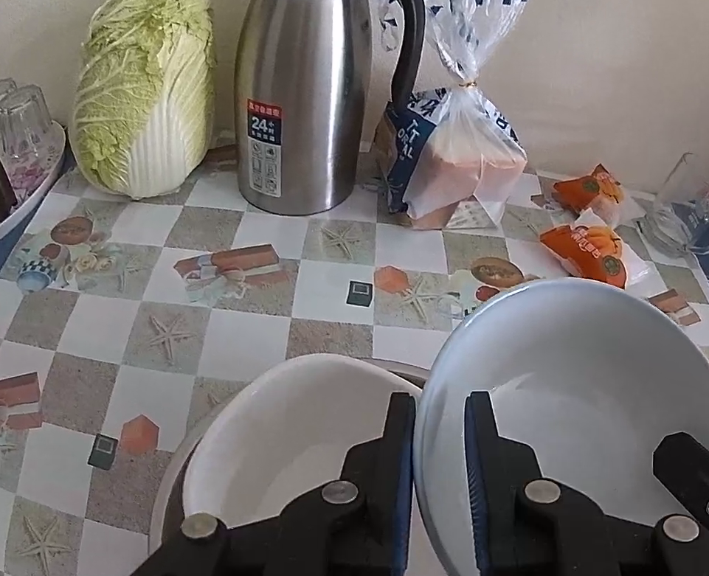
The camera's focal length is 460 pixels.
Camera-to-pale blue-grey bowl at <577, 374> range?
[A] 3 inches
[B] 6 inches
B
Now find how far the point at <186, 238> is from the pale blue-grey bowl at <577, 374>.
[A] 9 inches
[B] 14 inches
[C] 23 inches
B
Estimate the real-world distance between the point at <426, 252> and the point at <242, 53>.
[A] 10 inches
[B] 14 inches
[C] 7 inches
A
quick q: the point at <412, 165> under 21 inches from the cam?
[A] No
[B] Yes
B
